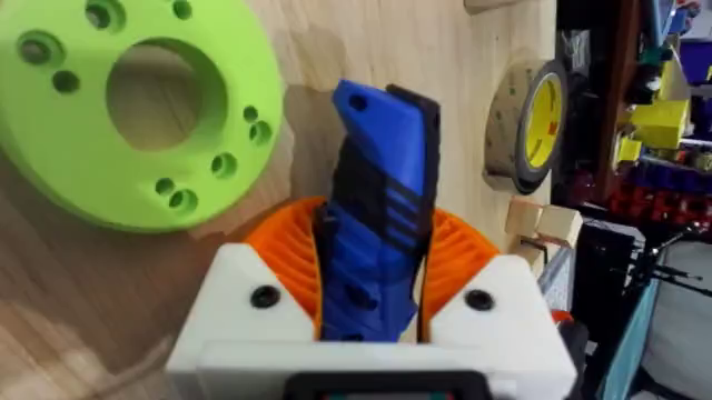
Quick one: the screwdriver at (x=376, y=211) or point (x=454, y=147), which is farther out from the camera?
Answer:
point (x=454, y=147)
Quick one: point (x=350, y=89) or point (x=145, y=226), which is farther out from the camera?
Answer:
point (x=350, y=89)
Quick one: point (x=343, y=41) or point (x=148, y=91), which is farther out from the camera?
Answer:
point (x=343, y=41)
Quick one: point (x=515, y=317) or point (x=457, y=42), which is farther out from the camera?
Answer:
point (x=457, y=42)
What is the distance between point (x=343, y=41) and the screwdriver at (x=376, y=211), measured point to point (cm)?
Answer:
9.1 cm
